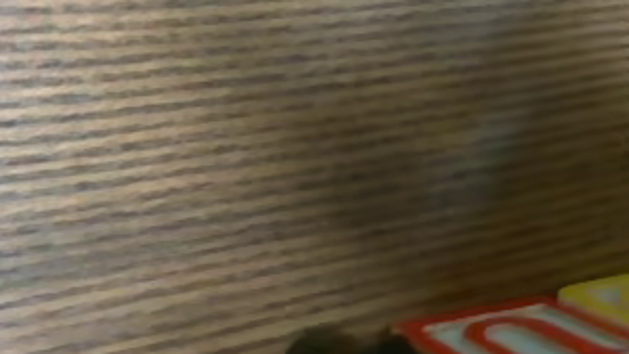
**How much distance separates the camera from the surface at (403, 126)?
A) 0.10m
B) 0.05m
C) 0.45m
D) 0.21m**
A)

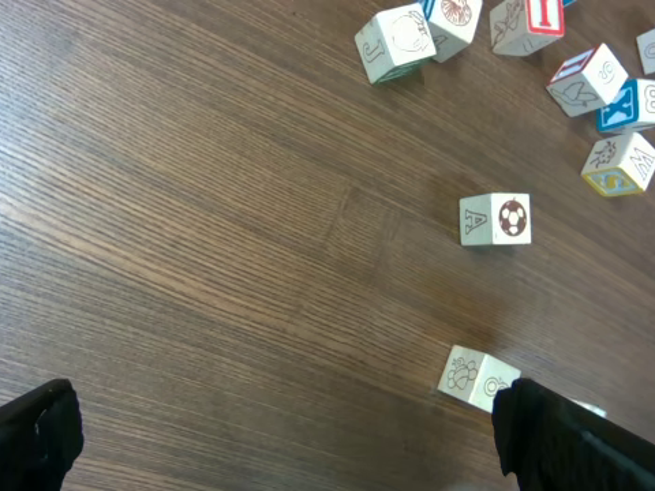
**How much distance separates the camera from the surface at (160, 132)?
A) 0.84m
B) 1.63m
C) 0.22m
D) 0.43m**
C)

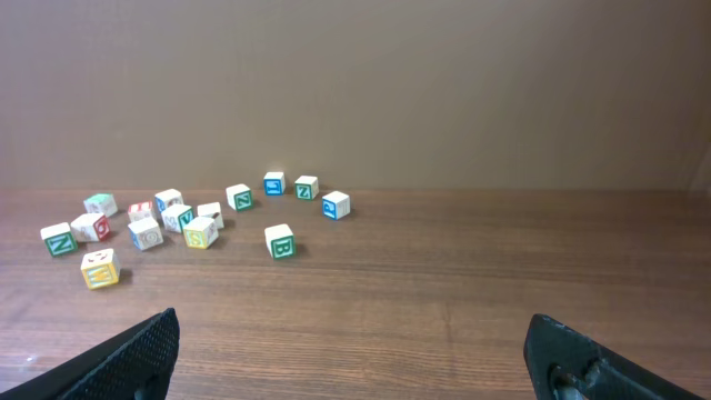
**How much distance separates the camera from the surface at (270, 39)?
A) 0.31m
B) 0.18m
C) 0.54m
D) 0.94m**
C)

